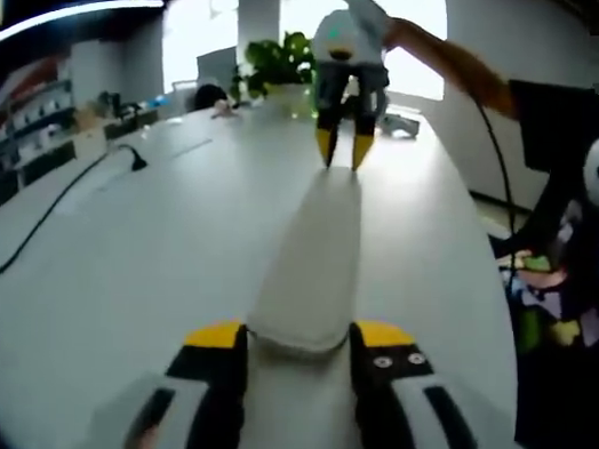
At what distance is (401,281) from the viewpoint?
0.590 feet

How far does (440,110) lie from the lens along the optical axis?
1752 millimetres

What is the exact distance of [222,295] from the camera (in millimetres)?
168

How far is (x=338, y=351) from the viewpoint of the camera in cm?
13.2

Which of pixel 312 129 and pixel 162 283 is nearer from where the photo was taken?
pixel 162 283

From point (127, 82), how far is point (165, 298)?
17.634 feet

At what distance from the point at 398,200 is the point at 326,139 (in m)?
0.12

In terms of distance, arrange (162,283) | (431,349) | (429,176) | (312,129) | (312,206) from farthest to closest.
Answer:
(312,129), (429,176), (312,206), (162,283), (431,349)

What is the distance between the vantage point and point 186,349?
0.270 feet

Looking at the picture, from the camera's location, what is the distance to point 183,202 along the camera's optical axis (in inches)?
11.10

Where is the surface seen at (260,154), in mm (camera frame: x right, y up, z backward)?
(-75, 131, -435)

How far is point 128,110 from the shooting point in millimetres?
2022

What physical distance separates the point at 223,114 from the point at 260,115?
0.618 ft

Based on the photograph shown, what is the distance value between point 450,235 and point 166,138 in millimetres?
725

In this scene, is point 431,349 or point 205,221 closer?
point 431,349

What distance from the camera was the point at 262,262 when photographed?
0.653 ft

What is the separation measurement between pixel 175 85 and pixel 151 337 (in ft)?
5.60

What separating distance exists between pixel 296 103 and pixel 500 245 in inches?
30.88

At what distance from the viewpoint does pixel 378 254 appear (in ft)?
0.68

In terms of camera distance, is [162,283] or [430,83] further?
[430,83]

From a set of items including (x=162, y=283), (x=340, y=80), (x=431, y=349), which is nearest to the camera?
(x=431, y=349)

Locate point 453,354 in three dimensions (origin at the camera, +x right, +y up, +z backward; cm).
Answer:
(10.4, -8.9, -11.9)

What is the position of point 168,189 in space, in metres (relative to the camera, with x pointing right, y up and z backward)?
(-0.196, 0.052, -0.317)
